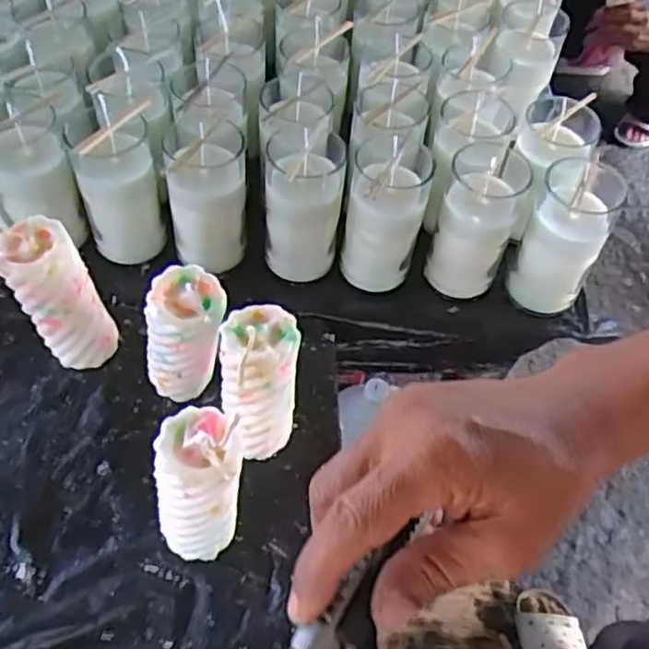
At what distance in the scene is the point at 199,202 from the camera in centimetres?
57.0

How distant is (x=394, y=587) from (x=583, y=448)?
90 mm

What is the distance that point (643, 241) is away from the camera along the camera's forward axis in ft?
5.585

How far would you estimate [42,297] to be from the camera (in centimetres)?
49.6

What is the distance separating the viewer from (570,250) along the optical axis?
57.5cm

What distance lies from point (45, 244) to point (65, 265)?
23mm

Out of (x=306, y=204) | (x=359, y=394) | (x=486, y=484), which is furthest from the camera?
(x=359, y=394)

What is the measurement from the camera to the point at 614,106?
6.653 feet

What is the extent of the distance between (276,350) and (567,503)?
0.768 ft

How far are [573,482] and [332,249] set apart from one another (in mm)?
396

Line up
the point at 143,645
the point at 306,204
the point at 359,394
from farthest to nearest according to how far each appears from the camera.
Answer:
the point at 359,394 > the point at 306,204 > the point at 143,645

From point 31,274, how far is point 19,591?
22.3 centimetres

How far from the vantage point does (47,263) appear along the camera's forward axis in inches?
18.65

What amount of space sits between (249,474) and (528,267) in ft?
0.992

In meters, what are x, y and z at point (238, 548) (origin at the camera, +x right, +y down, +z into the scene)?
(-0.064, 0.166, 0.507)

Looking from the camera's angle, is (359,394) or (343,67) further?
(359,394)

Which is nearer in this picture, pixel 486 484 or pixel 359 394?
pixel 486 484

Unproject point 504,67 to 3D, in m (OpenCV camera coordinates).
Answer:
(0.178, -0.254, 0.678)

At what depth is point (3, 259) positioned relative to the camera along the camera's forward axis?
476mm

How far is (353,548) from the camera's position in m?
0.245

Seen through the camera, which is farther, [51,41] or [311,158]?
[51,41]

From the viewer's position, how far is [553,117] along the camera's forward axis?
0.609 metres

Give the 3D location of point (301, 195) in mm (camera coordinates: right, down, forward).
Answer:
(-18, -103, 549)
